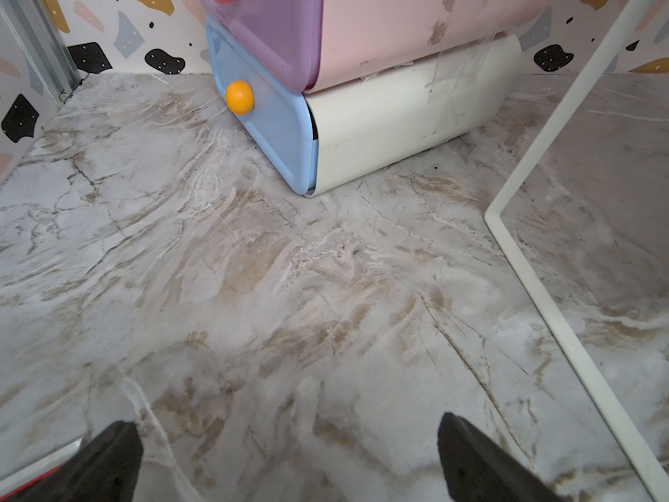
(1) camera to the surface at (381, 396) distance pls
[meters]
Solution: 0.17 m.
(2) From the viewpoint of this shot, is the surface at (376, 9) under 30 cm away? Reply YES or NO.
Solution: YES.
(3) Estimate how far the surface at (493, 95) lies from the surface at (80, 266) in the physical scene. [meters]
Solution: 0.34 m.
